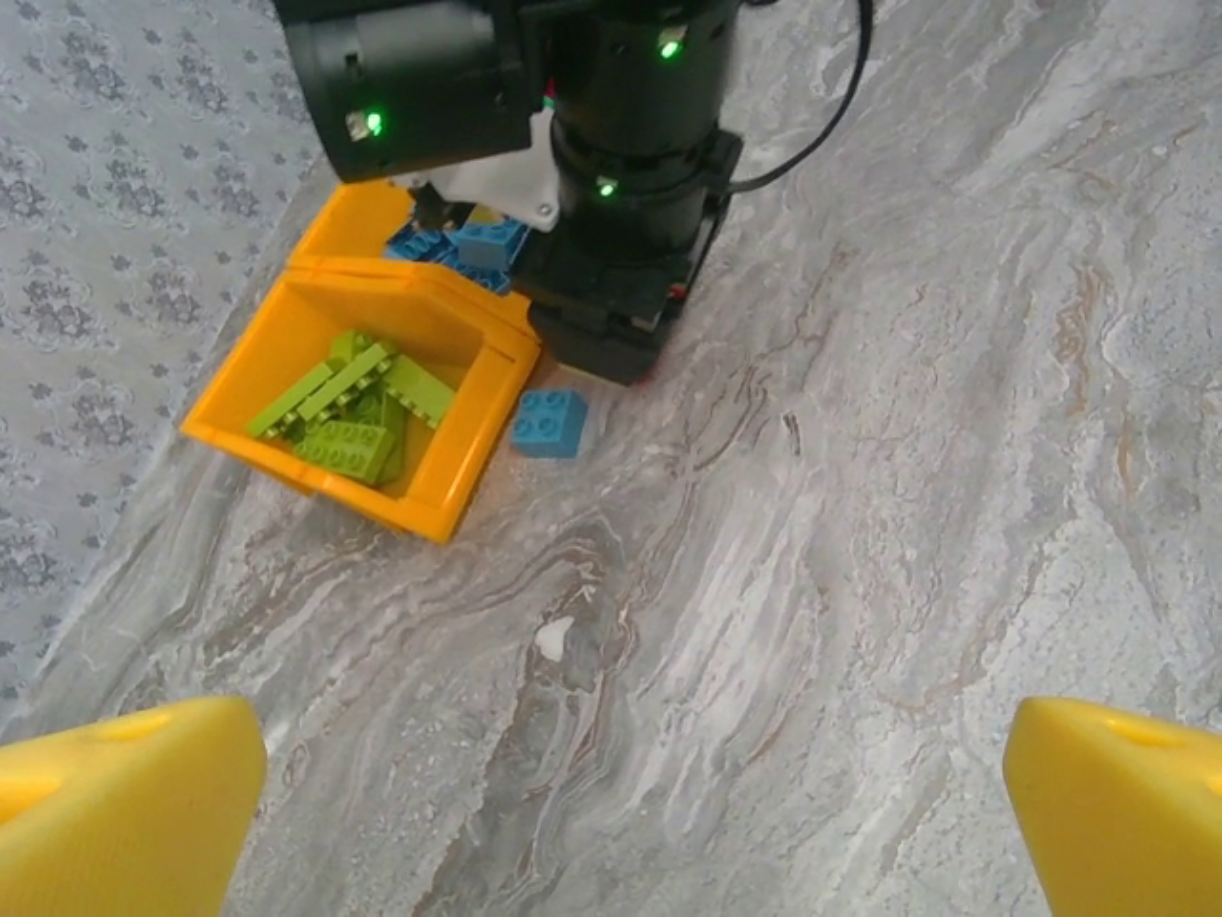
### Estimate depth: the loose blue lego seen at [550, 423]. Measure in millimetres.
388

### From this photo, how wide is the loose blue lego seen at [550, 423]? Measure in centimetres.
4

